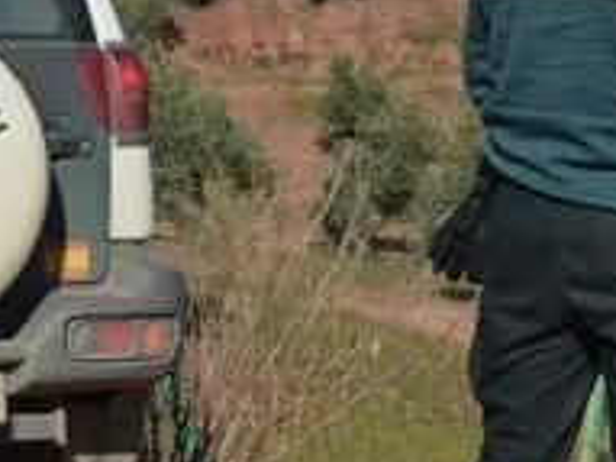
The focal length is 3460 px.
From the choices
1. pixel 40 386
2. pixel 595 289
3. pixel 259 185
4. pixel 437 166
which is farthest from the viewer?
pixel 437 166

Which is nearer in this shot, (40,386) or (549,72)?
(549,72)

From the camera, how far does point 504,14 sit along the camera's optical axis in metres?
6.86

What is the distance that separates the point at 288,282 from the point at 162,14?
108 ft

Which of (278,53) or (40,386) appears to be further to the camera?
(278,53)

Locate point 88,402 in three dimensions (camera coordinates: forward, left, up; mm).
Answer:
(9498, 603, -470)

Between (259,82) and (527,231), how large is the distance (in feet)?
131

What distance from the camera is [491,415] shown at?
696 centimetres

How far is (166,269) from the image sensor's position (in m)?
9.42

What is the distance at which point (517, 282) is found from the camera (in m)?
6.86

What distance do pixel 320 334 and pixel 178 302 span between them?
72.9 inches

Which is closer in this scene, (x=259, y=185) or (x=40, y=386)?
(x=40, y=386)

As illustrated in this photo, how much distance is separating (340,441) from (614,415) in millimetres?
4486

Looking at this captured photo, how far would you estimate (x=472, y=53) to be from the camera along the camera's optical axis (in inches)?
275

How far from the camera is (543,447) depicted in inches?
272

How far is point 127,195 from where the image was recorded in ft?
30.8

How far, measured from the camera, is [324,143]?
33687mm

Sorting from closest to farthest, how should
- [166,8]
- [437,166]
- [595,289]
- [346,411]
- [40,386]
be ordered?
1. [595,289]
2. [40,386]
3. [346,411]
4. [437,166]
5. [166,8]

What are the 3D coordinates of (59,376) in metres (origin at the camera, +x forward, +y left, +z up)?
(9.08, 0.65, -0.38)

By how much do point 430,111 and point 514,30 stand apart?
2503cm

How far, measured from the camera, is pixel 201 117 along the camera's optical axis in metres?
25.2

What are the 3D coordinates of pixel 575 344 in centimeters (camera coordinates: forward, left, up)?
(691, -53, -23)

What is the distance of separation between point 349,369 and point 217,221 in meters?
0.72
